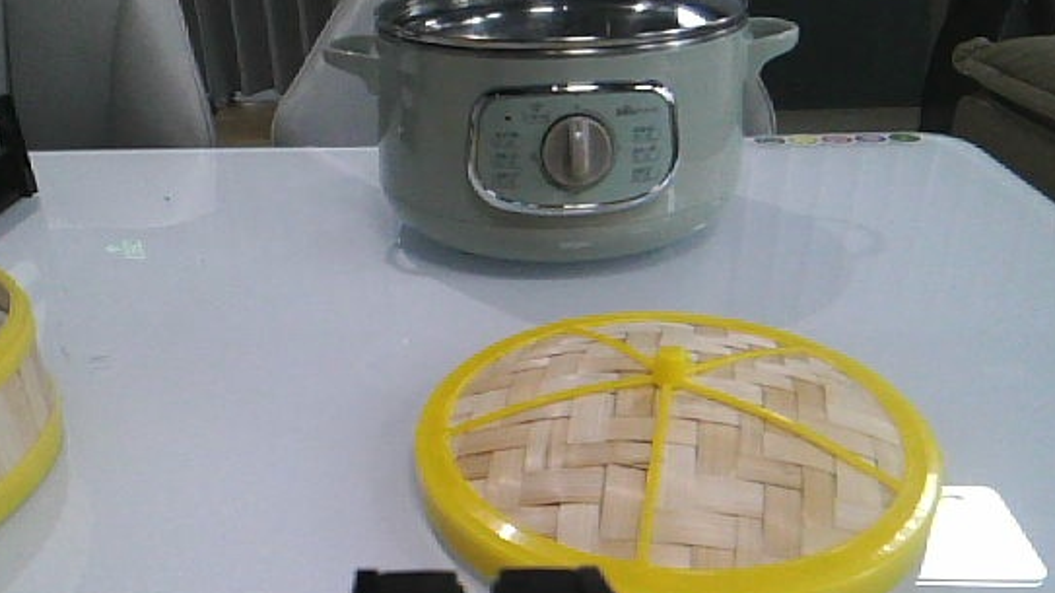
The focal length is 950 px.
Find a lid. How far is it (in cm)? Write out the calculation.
Pixel: (743, 477)
Endpoints: (430, 400), (925, 542)
Size in the image = √((925 - 430)² + (542 - 400)²) = 515 px
True size ≈ 21.0 cm
Depth = focal length · true size / size in the image = 950 · 21.0 / 515 = 38.7 cm
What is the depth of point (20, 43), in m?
0.967
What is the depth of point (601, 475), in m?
0.370
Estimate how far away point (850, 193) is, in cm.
71.6
